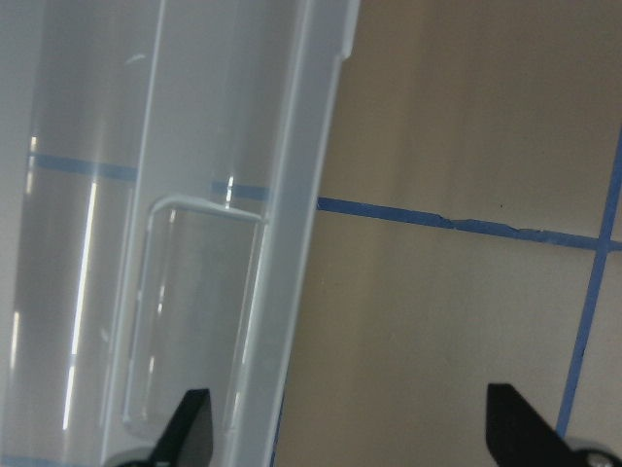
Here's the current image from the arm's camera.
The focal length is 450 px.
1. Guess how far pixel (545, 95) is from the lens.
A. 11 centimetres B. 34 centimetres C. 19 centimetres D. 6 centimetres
B
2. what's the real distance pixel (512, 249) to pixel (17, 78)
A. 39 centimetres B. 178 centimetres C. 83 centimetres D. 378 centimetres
A
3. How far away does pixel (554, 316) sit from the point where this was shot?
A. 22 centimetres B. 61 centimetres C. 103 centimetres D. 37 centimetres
D
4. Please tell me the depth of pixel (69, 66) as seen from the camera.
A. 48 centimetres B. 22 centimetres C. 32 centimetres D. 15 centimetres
C
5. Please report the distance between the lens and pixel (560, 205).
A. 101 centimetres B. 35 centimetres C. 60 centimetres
B
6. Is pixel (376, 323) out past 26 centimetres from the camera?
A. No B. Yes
B
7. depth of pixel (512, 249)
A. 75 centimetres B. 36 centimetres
B
